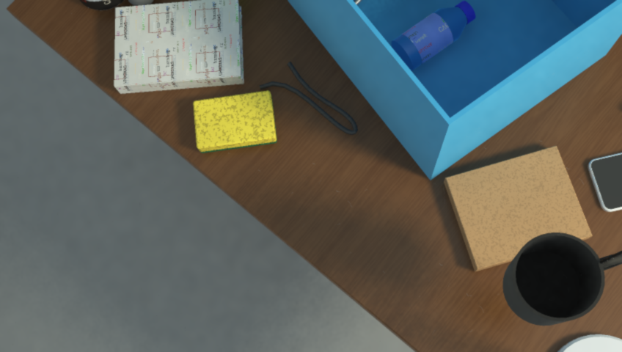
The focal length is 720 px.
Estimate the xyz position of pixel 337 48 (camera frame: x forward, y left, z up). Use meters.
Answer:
(0.963, -0.035, 0.170)

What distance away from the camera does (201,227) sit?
193.9 centimetres

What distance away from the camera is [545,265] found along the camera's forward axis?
30.94 inches

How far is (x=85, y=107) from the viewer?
2.057 metres

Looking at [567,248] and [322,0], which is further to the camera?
[322,0]

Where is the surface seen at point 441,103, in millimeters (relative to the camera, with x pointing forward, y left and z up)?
(984, -178, 98)

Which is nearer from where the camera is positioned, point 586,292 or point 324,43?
point 586,292

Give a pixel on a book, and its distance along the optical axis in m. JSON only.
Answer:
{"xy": [178, 45], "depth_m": 1.008}

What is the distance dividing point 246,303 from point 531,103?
111.9cm

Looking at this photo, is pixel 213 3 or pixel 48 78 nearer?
pixel 213 3

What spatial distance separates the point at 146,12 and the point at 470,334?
0.622m

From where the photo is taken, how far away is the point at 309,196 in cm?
96.5

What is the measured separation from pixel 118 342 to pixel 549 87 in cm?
135.4

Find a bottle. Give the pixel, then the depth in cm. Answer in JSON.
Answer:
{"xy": [433, 34], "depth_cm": 96.0}

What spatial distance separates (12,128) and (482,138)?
5.087 feet

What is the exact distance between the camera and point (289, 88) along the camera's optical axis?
1002 mm

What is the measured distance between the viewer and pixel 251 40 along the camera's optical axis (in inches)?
40.64

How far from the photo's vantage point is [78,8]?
3.498 feet

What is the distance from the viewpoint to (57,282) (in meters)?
1.926

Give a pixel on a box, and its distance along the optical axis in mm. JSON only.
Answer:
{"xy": [514, 205], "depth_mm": 920}
